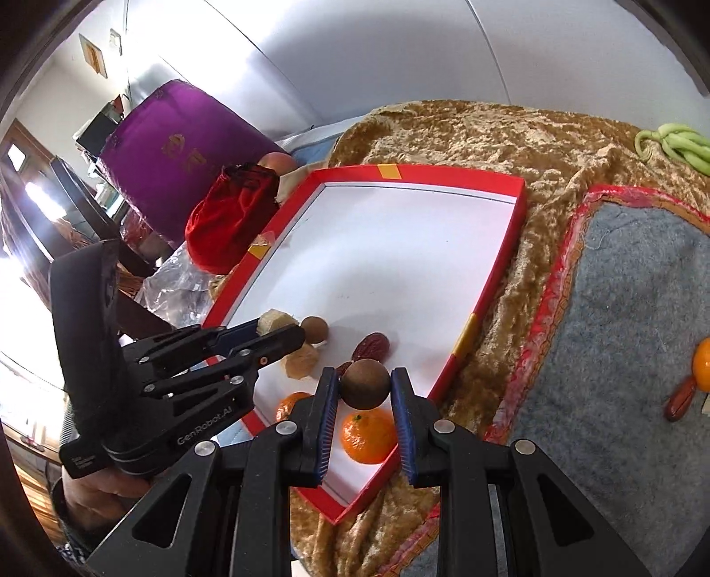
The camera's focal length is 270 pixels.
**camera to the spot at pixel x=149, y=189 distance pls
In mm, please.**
332mm

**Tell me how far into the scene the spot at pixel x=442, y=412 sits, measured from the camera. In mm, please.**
145mm

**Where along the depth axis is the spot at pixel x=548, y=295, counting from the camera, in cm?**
13.7cm

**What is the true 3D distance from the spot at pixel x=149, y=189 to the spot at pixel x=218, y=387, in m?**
0.437m

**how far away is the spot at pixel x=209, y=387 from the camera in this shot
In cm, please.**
11.5cm

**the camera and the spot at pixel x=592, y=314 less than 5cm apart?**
no

